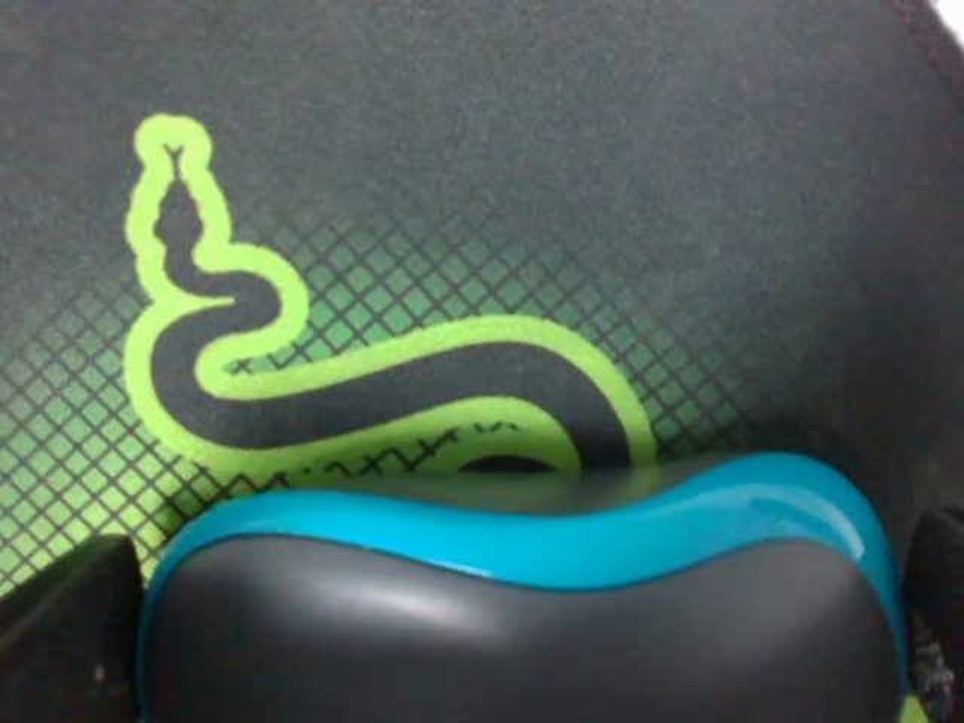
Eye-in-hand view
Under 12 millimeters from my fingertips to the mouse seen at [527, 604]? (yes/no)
no

